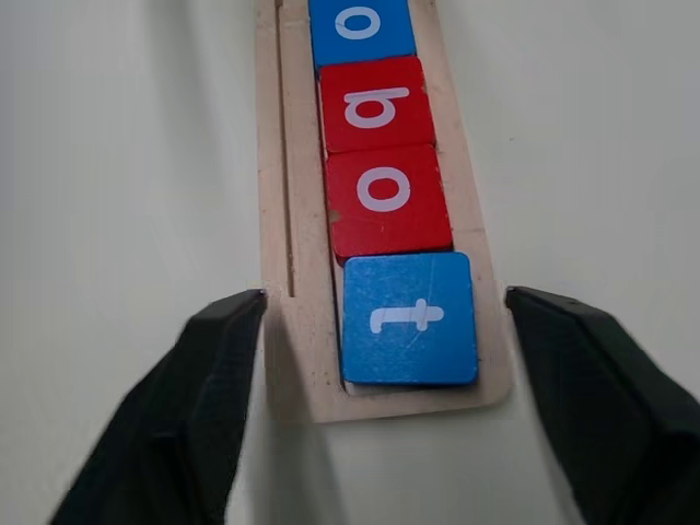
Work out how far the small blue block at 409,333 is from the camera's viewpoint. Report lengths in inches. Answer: approx. 4.0 in
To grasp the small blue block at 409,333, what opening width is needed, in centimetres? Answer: approx. 3.1 cm
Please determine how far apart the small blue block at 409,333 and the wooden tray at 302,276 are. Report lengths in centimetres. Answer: approx. 3.4 cm
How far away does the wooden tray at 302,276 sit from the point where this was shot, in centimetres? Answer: approx. 12.0 cm
